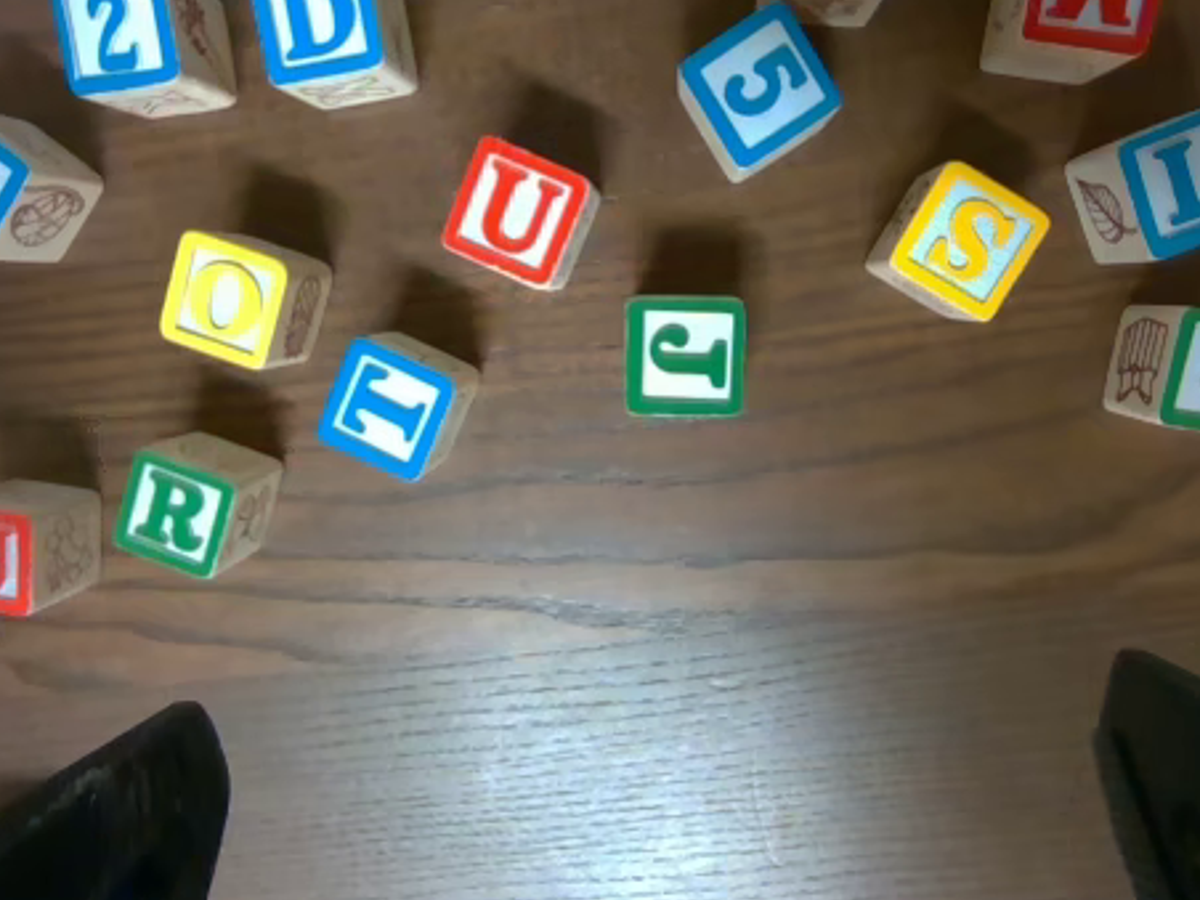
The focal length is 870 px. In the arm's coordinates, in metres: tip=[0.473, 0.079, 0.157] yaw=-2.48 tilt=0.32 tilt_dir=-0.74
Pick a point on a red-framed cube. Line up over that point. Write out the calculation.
Red-framed cube: pixel (526, 203)
Spot straight below the gripper: (665, 492)
Gap right in the picture: about -0.035 m
Gap up in the picture: about 0.079 m
Picture right, in the arm's axes = (cos(yaw), sin(yaw)) = (cos(-2.48), sin(-2.48)) = (-0.789, -0.614)
Picture up, in the arm's axes = (-sin(yaw), cos(yaw)) = (0.614, -0.789)
Move = gap right * picture right + gap up * picture up = -0.035 * (-0.789, -0.614) + 0.079 * (0.614, -0.789) = (0.076, -0.041) m
Goal = tip + move = (0.473, 0.079) + (0.076, -0.041) = (0.549, 0.038) m
Distance to move = sqrt(0.076^2 + (-0.041)^2) = 0.086 m
Lined up before moving (within 0.02 m)? 0.086 >= 0.02, so no
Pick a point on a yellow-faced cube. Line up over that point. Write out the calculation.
Yellow-faced cube: pixel (250, 290)
Spot straight below the gripper: (665, 492)
Gap right in the picture: about -0.108 m
Gap up in the picture: about 0.057 m
Picture right, in the arm's axes = (cos(yaw), sin(yaw)) = (cos(-2.48), sin(-2.48)) = (-0.789, -0.614)
Picture up, in the arm's axes = (-sin(yaw), cos(yaw)) = (0.614, -0.789)
Move = gap right * picture right + gap up * picture up = -0.108 * (-0.789, -0.614) + 0.057 * (0.614, -0.789) = (0.120, 0.021) m
Goal = tip + move = (0.473, 0.079) + (0.120, 0.021) = (0.593, 0.100) m
Distance to move = sqrt(0.120^2 + 0.021^2) = 0.122 m
Lined up before moving (within 0.02 m)? 0.122 >= 0.02, so no
